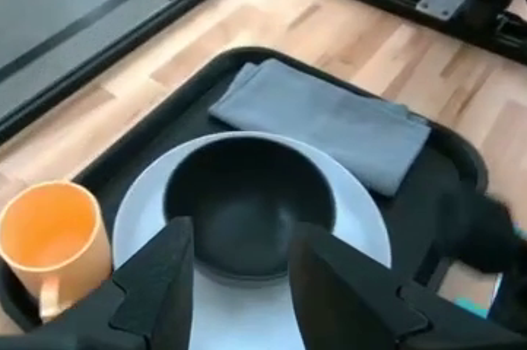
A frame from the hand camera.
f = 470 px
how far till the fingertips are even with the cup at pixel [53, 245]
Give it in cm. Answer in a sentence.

The forward distance from the fingertips along the tool axis to the cup at pixel [53, 245] is 29.2 cm.

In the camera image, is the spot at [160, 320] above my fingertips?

No.

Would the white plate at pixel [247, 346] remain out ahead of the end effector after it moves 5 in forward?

Yes.

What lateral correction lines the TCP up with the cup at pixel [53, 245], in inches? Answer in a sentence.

Taken left-right from the claw, the cup at pixel [53, 245] is located 5.8 in left.

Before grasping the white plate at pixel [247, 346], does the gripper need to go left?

No.

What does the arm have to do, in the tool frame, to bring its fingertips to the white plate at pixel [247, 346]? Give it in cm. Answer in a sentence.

Using the gripper's own axes, the move from the fingertips to the white plate at pixel [247, 346] is 3.1 cm right, 23.6 cm down and 22.8 cm forward.

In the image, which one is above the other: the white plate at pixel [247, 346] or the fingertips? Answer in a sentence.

In the image, the fingertips are above the white plate at pixel [247, 346].

